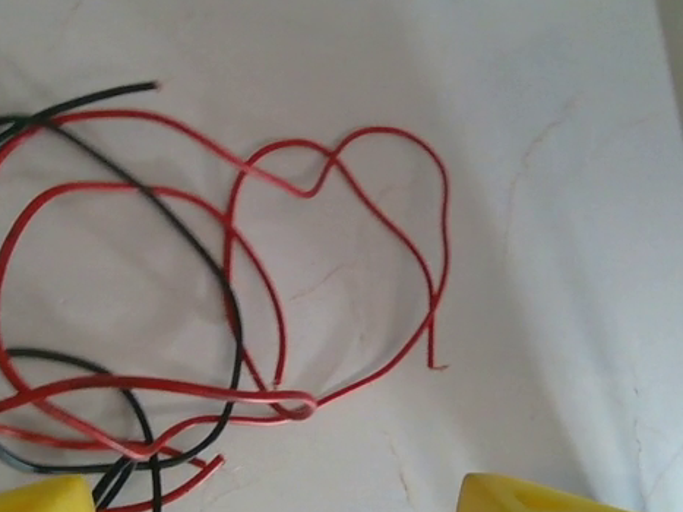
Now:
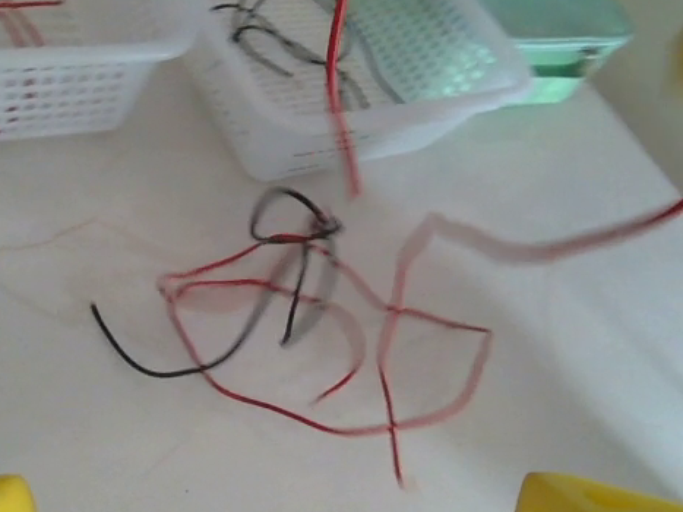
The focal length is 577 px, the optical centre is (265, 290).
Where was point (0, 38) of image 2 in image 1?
out of view
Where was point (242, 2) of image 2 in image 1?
out of view
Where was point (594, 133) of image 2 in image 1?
[626, 0]
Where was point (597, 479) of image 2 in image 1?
[504, 414]
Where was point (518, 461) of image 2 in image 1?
[427, 374]
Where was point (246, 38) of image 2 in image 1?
out of view
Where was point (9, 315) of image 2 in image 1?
out of view
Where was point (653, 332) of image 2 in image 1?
[607, 259]
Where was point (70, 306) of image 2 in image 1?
out of view
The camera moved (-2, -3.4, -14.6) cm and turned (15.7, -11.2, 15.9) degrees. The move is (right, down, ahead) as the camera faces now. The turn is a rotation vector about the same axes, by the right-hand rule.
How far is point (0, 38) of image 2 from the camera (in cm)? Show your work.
Same point in image 1: out of view, so can't triangulate
Estimated depth: about 43.3 cm
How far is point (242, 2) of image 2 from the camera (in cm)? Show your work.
Same point in image 1: out of view, so can't triangulate
Estimated depth: about 54.7 cm
